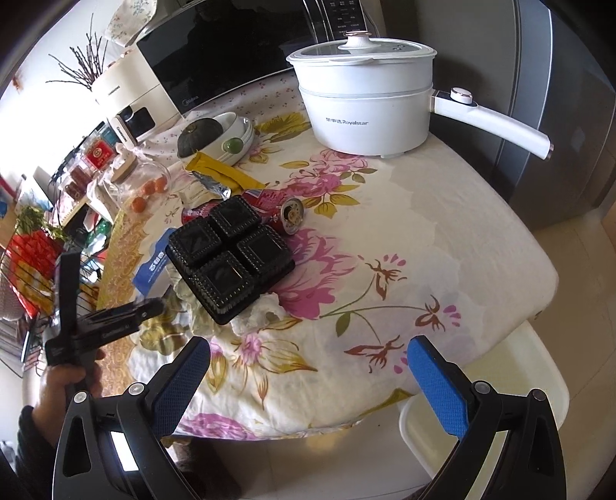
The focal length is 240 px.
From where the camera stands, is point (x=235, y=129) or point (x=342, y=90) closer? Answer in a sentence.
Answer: Looking at point (x=235, y=129) and point (x=342, y=90), what sits nearer the lens is point (x=342, y=90).
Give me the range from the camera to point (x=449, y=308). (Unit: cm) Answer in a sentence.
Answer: From the viewpoint of this photo, point (x=449, y=308) is 21.1 cm away.
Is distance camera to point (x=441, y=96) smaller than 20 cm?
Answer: No.
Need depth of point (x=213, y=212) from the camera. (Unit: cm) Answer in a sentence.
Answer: In this image, the depth of point (x=213, y=212) is roughly 24.0 cm.
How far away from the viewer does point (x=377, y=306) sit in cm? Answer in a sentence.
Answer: The distance from the camera to point (x=377, y=306) is 23.4 cm.
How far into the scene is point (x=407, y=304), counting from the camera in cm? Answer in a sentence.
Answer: The range from the camera to point (x=407, y=304) is 22.7 cm.
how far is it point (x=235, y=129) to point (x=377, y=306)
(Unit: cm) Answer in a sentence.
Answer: A string stretched from point (x=235, y=129) to point (x=377, y=306) would measure 38.9 cm.
